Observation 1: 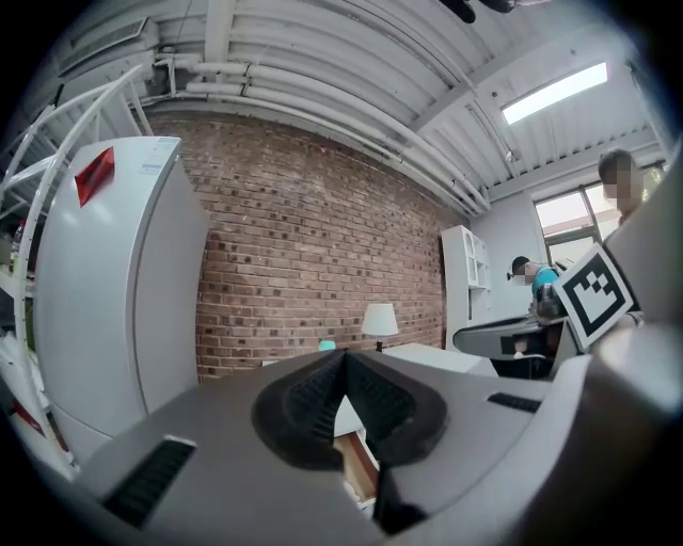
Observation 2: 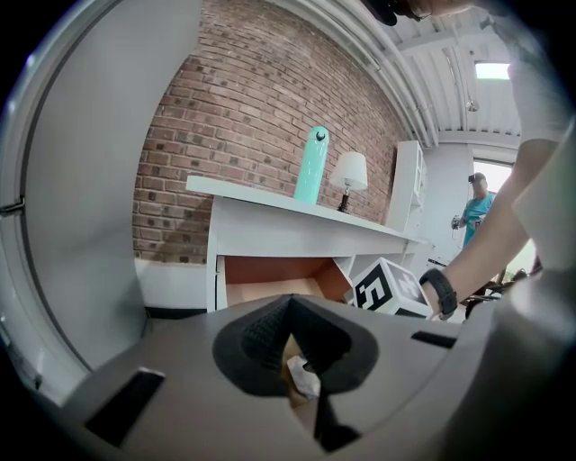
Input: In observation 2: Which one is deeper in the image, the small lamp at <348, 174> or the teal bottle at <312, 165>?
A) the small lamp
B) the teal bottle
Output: A) the small lamp
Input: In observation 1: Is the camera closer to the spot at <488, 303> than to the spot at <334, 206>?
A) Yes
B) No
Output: B) No
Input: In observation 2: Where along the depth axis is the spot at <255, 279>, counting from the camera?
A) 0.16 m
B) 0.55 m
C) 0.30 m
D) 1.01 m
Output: C) 0.30 m
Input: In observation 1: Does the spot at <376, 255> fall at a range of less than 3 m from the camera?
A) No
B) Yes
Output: B) Yes
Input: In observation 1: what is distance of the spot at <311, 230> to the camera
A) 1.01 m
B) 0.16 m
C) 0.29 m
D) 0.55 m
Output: A) 1.01 m
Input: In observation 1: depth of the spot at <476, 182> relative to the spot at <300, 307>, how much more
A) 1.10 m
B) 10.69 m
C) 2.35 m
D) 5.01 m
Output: A) 1.10 m
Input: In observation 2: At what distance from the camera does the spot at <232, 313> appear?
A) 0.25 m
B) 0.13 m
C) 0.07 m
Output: C) 0.07 m
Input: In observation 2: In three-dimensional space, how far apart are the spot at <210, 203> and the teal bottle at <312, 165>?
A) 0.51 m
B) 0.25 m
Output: A) 0.51 m
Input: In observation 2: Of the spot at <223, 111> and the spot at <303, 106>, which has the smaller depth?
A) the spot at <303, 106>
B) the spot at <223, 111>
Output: B) the spot at <223, 111>
